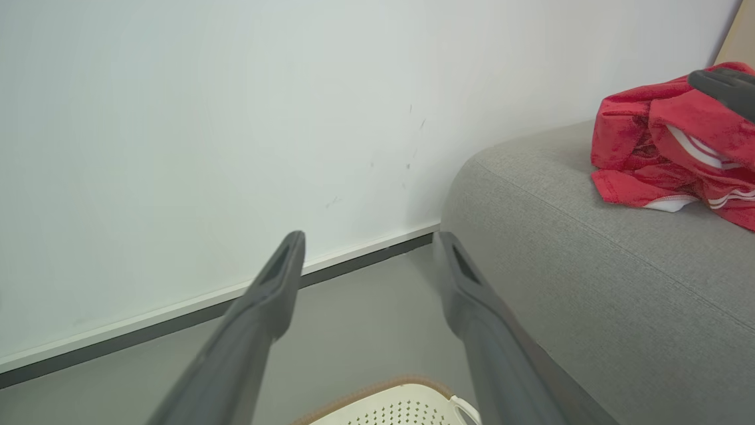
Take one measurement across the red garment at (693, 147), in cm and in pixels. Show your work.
Actual size ≈ 13.9 cm
Edge pixels: (682, 205), (704, 94)
Size in pixels = √((704 − 682)² + (205 − 94)²) = 113 px
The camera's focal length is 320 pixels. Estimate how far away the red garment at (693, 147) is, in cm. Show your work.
Distance = focal length × actual size / size in pixels = 320 × 13.9 / 113 = 39.4 cm
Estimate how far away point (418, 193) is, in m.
0.779
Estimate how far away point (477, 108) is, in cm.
72.7
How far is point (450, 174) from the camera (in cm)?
79.2
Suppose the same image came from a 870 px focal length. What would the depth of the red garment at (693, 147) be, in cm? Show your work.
Distance = focal length × actual size / size in pixels = 870 × 13.9 / 113 = 107.0 cm
